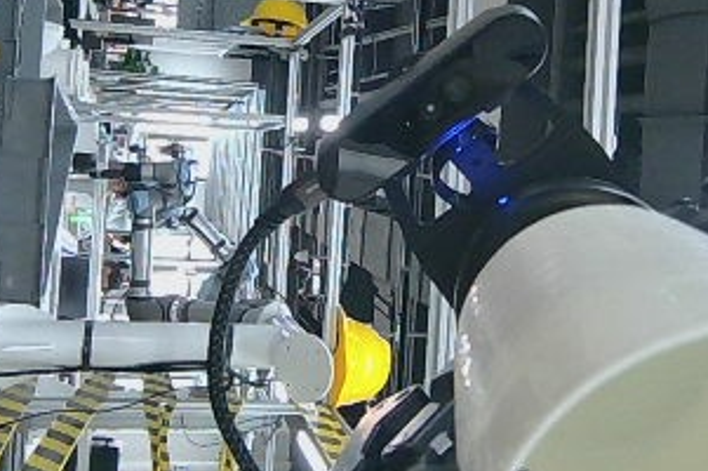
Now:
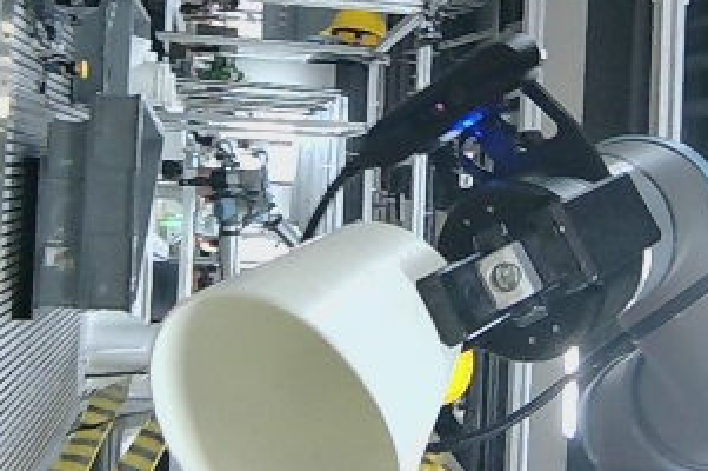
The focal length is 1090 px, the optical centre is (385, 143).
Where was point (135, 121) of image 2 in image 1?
[47, 106]
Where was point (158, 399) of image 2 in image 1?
moved
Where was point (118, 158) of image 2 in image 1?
[29, 145]
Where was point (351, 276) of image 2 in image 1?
moved
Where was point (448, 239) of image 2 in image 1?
moved
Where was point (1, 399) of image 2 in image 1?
out of view
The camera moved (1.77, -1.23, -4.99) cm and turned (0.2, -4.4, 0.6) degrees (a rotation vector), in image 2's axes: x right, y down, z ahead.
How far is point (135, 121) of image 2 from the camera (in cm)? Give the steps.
In image 1: (47, 106)
Lens distortion: small
Without the rotation = (47, 106) rotated by (-0.2, 4.4, -0.6) degrees = (136, 114)
Shift in y = 114 - 121 = -7 px, too small to triangulate
Depth by eye ≈ 217.0 cm
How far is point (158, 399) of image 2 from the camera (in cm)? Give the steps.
In image 1: it moved, so can't triangulate
Depth by eye ≈ 40.3 cm
